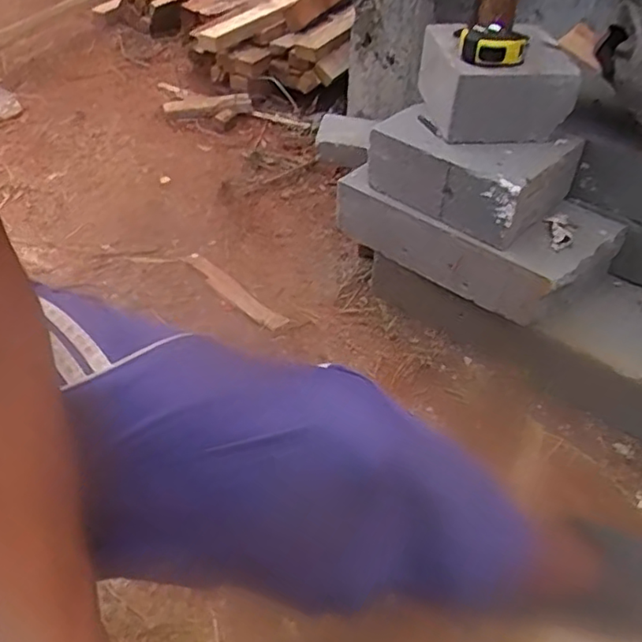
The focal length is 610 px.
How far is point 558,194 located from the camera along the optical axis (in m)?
0.96

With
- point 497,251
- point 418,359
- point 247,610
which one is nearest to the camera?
point 247,610

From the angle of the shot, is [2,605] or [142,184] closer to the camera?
[2,605]

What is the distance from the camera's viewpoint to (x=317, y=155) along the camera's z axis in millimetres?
1512

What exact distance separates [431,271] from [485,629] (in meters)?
0.51

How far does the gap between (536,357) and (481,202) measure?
261mm

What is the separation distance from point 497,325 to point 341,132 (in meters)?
0.73

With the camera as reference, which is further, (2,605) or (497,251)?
(497,251)

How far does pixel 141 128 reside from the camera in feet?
5.35

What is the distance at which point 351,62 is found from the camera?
5.320 feet

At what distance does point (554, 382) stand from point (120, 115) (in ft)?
4.35

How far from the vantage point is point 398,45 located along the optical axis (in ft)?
4.75

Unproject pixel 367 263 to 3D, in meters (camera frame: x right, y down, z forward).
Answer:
(0.087, -0.108, 1.161)

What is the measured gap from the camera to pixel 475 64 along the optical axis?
2.865 ft

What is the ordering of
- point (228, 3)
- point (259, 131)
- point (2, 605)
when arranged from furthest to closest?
point (228, 3), point (259, 131), point (2, 605)

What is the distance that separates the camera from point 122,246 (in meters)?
1.25

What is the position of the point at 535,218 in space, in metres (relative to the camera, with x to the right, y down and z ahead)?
(0.323, -0.155, 0.928)

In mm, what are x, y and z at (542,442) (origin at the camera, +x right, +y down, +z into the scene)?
(326, 179, 905)

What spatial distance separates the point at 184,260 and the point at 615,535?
0.85 m

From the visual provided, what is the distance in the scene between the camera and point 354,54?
5.305 feet

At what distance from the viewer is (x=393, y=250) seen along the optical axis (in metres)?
1.00

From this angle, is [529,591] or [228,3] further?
[228,3]

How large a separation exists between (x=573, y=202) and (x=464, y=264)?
257 mm
